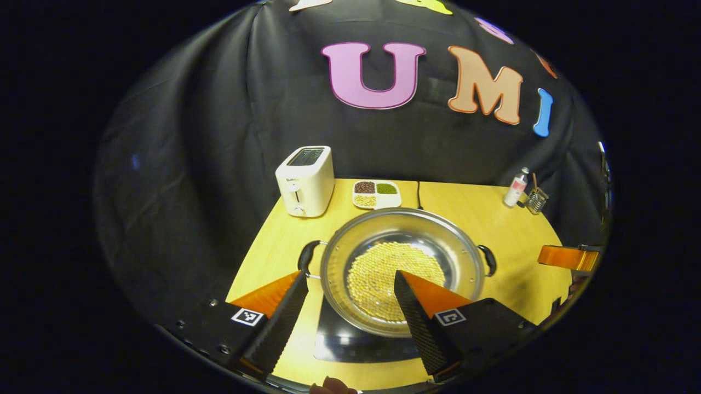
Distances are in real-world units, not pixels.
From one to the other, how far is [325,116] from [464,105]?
0.480 metres

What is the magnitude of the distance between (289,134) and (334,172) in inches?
9.42

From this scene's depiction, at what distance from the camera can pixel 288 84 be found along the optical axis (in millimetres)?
429

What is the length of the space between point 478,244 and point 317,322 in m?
0.475

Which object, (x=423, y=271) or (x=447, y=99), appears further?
(x=447, y=99)

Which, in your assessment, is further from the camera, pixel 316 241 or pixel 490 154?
pixel 490 154

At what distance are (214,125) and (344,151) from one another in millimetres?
479

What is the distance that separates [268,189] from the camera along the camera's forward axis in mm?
711

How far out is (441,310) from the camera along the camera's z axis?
0.227 feet

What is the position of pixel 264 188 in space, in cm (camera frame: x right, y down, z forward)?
(-37.4, -6.8, 69.2)

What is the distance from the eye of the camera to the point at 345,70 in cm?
39.2

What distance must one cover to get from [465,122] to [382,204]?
456mm

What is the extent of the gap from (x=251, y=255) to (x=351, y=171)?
0.480 metres

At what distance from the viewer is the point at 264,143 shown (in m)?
0.577

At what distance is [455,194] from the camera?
596 mm

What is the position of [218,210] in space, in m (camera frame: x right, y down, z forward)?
(-0.484, 0.033, 0.508)

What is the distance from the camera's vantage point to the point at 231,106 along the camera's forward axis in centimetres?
40.7

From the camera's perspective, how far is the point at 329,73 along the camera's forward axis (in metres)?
0.404

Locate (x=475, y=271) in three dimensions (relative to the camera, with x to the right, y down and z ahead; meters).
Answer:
(0.241, 0.151, 0.251)

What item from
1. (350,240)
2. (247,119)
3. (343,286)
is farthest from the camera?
(247,119)

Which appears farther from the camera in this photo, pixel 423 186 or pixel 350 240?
pixel 423 186

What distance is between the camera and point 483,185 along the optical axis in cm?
63.5

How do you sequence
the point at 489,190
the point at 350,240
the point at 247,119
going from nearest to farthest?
the point at 350,240 → the point at 247,119 → the point at 489,190
